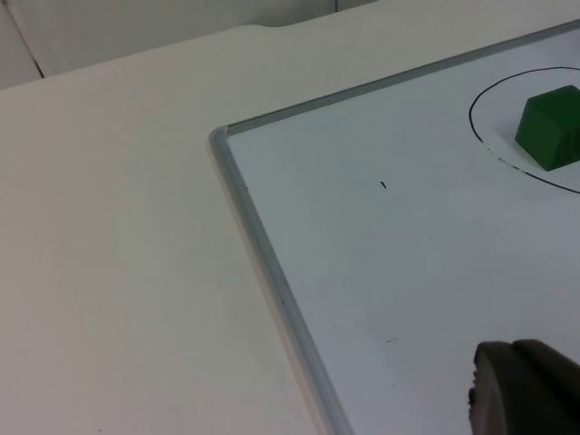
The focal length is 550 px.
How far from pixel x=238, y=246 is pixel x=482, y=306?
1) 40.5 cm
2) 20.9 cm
2
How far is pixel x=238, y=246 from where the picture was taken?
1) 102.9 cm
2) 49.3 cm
2
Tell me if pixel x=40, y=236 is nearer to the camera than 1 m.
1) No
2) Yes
2
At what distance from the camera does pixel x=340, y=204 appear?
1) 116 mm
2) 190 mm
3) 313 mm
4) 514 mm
4
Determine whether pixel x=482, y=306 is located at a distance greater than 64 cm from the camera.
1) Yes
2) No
2
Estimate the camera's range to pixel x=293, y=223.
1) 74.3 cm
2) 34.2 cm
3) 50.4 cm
3
